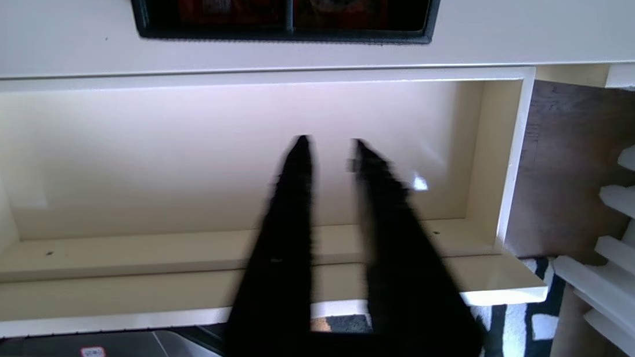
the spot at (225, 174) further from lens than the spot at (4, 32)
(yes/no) yes
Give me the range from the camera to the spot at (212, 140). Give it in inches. 15.6
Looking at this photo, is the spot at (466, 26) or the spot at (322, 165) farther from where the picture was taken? spot at (322, 165)
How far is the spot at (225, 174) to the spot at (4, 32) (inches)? 9.1
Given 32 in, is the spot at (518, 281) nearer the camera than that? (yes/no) yes
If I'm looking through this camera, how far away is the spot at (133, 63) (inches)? 9.9
